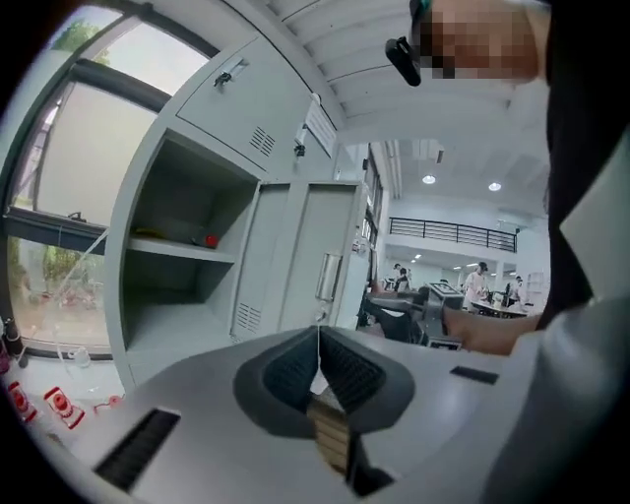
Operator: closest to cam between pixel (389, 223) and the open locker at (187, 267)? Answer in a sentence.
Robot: Checking pixel (389, 223) against the open locker at (187, 267), the one with less depth is the open locker at (187, 267).
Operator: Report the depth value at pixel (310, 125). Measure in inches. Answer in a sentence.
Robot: Along the camera's viewing axis, pixel (310, 125) is 17.9 inches out.
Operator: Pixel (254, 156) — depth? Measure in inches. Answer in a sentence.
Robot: The camera is separated from pixel (254, 156) by 12.4 inches.
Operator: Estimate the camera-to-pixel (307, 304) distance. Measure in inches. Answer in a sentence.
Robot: The distance between the lens and pixel (307, 304) is 11.4 inches.
